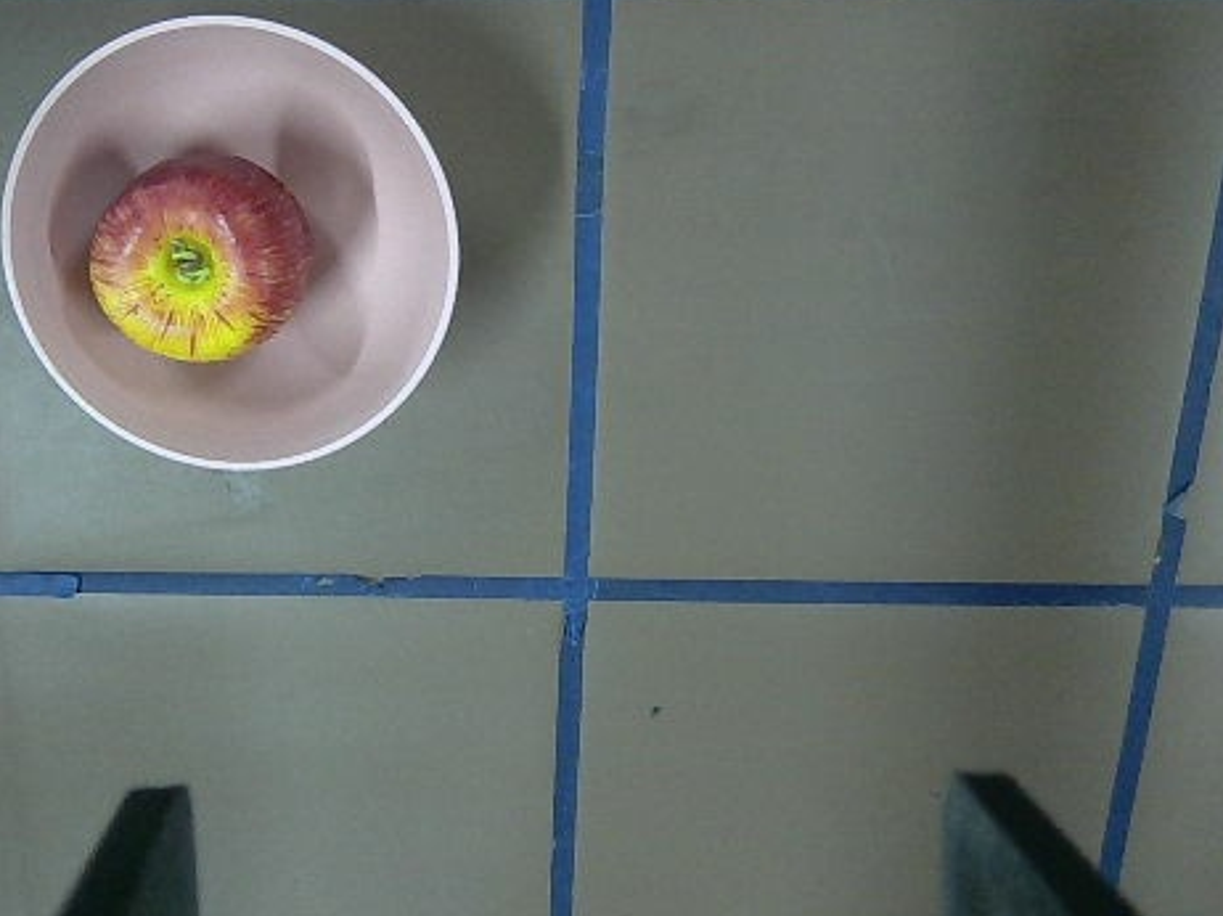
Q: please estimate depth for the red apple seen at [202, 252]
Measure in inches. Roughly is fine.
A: 16 inches
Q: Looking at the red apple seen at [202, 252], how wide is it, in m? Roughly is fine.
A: 0.07 metres
